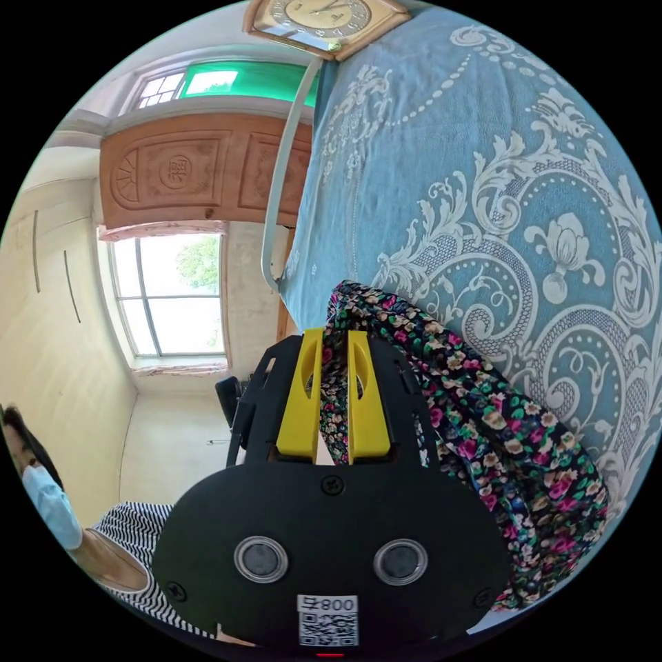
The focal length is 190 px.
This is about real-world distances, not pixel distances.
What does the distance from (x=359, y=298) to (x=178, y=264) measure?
2.870 m

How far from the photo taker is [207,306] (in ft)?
8.459

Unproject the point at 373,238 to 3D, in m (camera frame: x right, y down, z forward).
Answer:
(0.056, -0.136, 0.237)

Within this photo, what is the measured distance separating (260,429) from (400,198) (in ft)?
0.834

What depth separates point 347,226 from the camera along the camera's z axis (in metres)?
0.292

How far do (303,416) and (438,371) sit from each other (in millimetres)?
113

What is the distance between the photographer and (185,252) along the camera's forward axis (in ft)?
6.325

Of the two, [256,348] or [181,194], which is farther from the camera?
[256,348]

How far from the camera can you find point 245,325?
2900mm

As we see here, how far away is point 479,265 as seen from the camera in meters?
0.121

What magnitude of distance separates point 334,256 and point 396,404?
1.033 ft

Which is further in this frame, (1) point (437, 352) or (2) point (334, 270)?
(2) point (334, 270)

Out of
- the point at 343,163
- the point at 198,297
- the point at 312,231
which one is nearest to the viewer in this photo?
the point at 343,163

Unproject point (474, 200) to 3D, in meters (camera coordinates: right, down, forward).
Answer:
(0.118, -0.116, 0.111)

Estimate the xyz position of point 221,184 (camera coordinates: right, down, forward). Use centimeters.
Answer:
(-79.9, -112.1, 100.4)

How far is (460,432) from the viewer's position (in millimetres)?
107

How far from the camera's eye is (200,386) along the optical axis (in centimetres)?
317.6

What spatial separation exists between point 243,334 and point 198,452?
2227 millimetres

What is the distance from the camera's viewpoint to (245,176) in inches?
40.42

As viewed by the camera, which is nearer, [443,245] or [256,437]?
[256,437]

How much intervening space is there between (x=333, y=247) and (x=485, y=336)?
0.963ft

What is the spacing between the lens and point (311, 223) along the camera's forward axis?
0.426 metres

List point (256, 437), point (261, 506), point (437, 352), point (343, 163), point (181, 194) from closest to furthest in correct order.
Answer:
point (261, 506), point (256, 437), point (437, 352), point (343, 163), point (181, 194)
